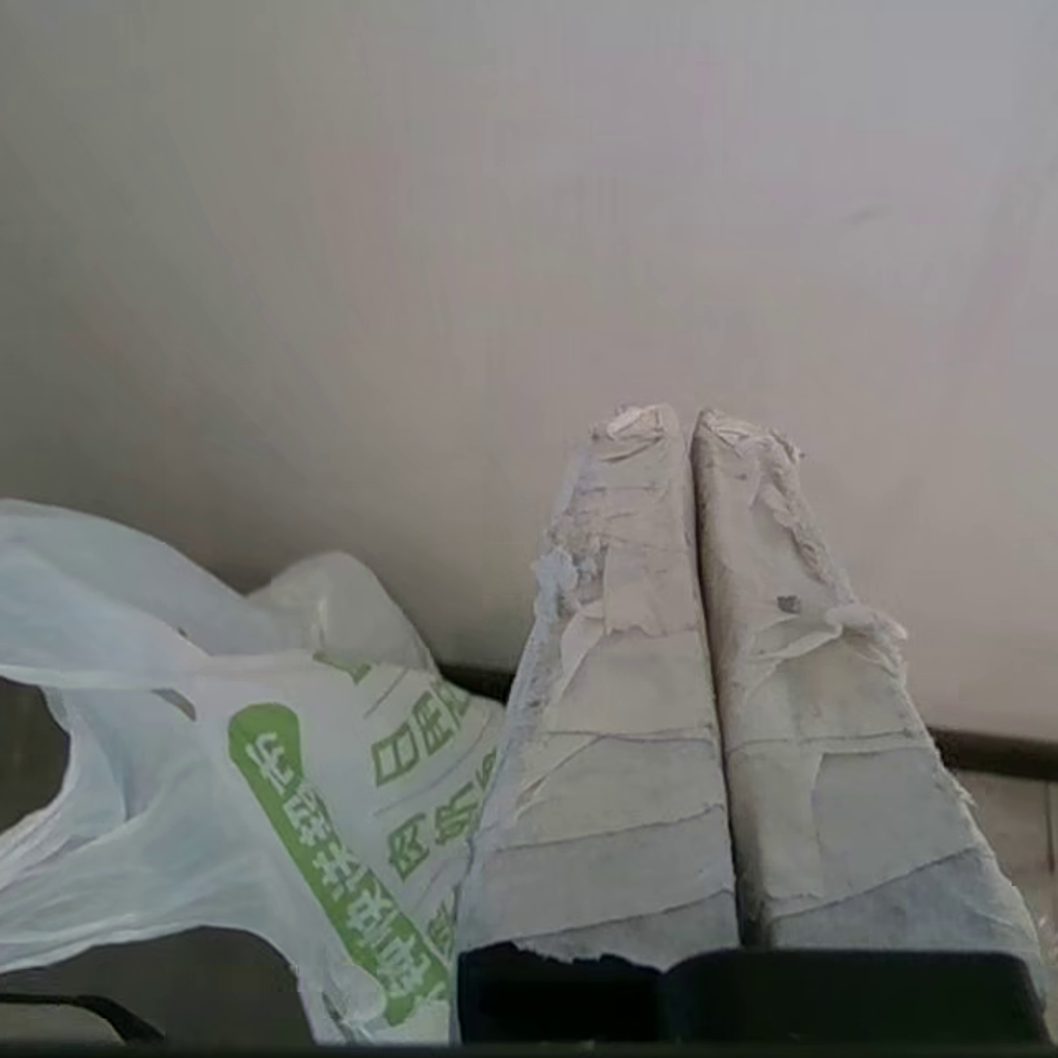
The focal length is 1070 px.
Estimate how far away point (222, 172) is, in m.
0.441
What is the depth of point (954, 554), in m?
0.576
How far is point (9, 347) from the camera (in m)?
0.551
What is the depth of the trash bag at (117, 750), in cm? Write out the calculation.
Physical size ≈ 16.3 cm
Edges: (93, 945), (145, 537)
Size in pixels = √((145 − 93)² + (945 − 537)²) = 411 px
Depth = focal length × physical size / size in pixels = 1070 × 16.3 / 411 = 42.4 cm
